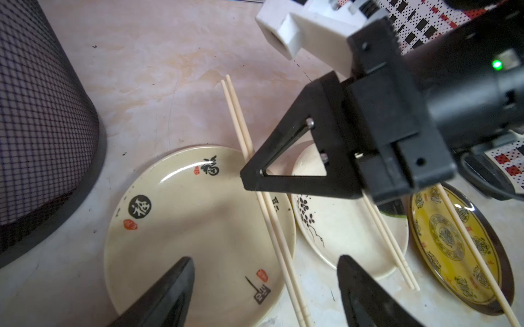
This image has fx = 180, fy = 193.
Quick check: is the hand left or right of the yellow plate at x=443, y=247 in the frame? left
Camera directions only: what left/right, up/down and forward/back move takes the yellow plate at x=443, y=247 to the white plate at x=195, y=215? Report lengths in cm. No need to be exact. 29 centimetres to the left, 6 centimetres up, 7 centimetres back
